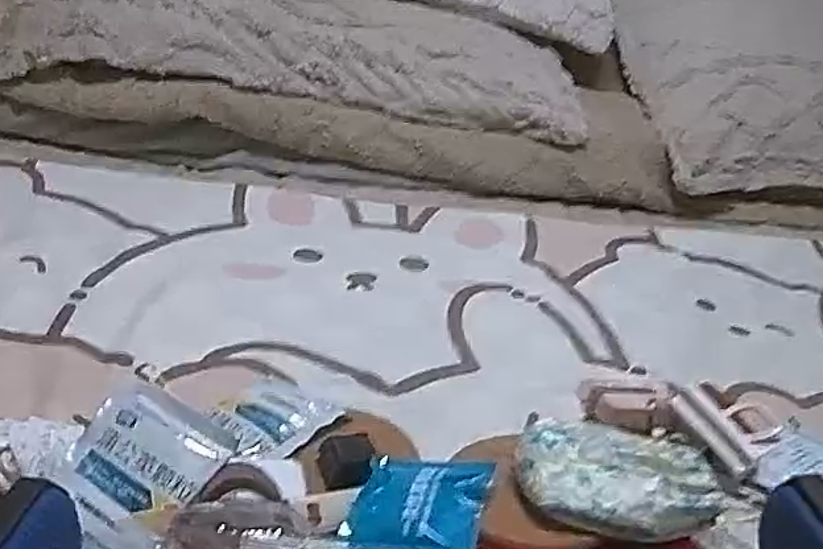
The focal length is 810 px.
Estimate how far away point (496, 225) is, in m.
0.765
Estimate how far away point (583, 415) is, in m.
0.508
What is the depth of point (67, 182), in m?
0.699
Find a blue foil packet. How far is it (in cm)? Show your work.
Position in the image: (420, 503)
Edges: (350, 506), (483, 509)
Size in pixels = √((483 − 350)² + (509 − 506)²) = 133 px
Real size ≈ 6.4 cm
Depth = focal length × real size ÷ size in pixels = 810 × 6.4 ÷ 133 = 39.0 cm
